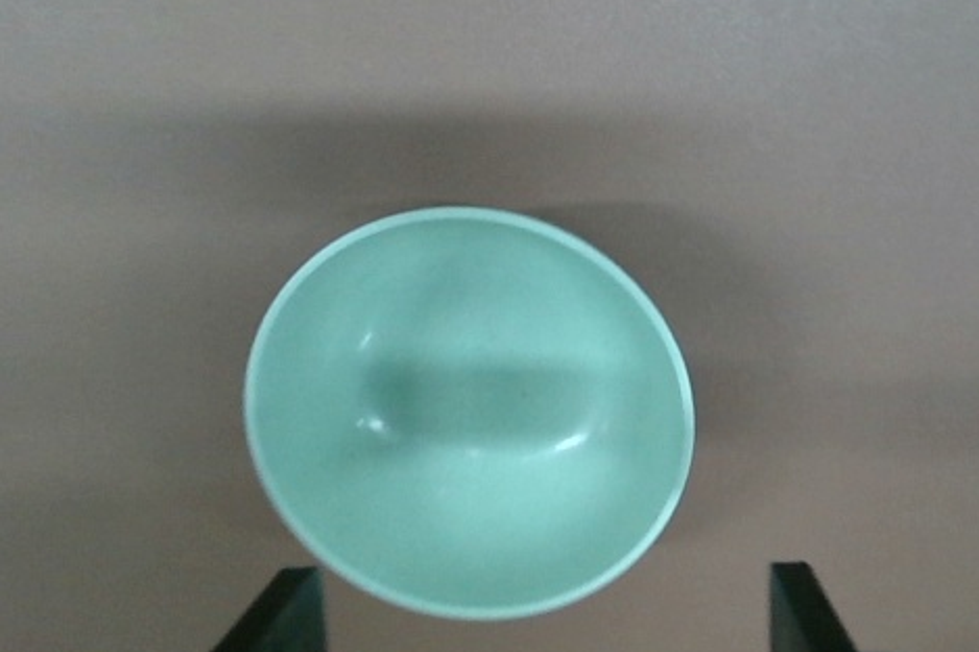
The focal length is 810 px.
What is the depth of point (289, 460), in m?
0.265
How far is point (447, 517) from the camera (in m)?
0.287
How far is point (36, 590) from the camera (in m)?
0.325
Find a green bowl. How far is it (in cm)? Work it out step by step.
Pixel: (468, 408)
Edge pixels: (468, 210), (468, 617)
Size in the image = 617 - 210 = 407 px
Physical size ≈ 13.3 cm
Distance from the camera = focal length * physical size / size in the image = 810 * 13.3 / 407 = 26.5 cm
